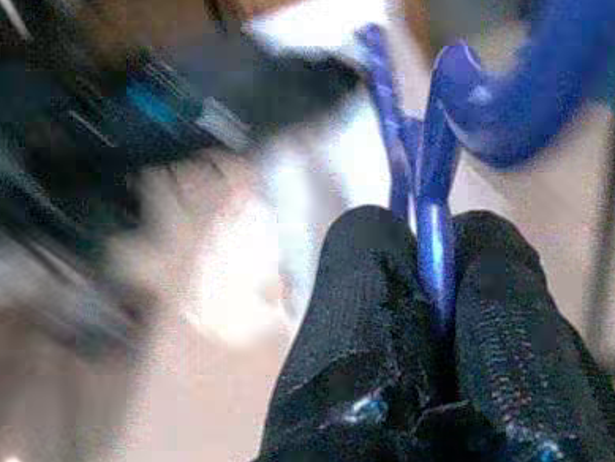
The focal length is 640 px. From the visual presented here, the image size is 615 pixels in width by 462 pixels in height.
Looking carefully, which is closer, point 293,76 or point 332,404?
point 332,404

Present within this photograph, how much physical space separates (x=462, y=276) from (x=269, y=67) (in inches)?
3.55

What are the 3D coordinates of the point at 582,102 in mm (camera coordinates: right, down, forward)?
(26, -12, 58)

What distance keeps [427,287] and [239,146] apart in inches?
3.52

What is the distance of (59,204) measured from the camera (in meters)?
0.158

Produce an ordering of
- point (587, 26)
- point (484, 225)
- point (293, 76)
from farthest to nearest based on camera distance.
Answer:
point (293, 76) → point (484, 225) → point (587, 26)

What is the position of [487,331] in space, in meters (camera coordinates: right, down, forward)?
(0.019, 0.011, 0.066)

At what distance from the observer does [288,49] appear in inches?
5.96

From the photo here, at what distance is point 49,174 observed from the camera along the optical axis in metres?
0.153

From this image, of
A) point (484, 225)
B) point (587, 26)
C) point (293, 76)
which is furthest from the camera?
point (293, 76)

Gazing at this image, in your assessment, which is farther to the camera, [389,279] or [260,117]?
[260,117]

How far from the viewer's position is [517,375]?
60 millimetres

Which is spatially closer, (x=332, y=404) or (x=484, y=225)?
(x=332, y=404)

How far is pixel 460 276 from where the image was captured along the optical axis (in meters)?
0.078

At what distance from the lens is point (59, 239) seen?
0.163 meters

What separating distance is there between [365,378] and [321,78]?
0.107m

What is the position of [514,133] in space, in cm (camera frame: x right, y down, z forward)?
(2.0, -0.9, 5.9)

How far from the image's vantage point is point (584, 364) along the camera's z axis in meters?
0.064

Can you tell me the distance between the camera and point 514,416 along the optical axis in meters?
0.057

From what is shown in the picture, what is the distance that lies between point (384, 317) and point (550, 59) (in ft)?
0.101

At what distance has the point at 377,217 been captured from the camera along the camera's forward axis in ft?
0.274

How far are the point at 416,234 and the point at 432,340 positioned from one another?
0.057 ft
